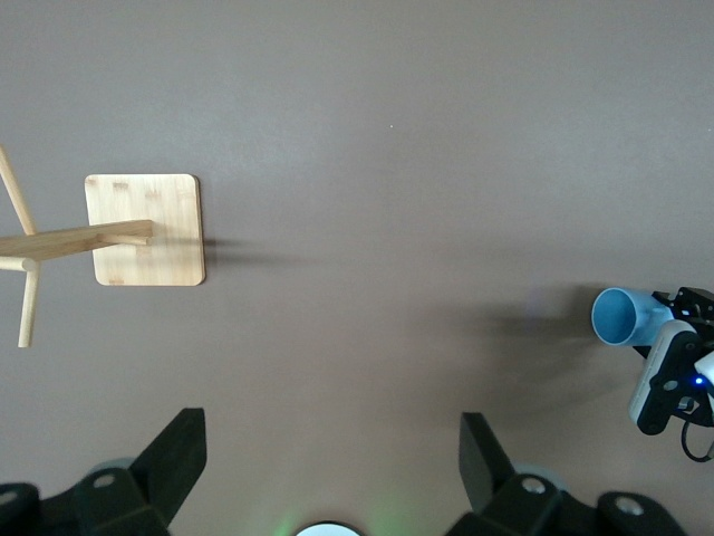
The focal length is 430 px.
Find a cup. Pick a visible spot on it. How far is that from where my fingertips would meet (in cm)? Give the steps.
Where the fingertips would meet: at (333, 436), depth ≈ 16.4 cm
Cup: at (628, 317), depth ≈ 58.6 cm
Ahead = object depth − fingertip depth = 58.6 − 16.4 = 42.2 cm
Right of the fingertips ≈ 37.6 cm
Down from the fingertips ≈ -0.1 cm
Straight-line distance = √(ahead² + right² + down²) = √(42.2² + 37.6² + (-0.1)²) = 56.5 cm
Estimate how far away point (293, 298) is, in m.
0.64
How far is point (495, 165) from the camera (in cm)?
60.1
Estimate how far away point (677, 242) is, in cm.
61.7
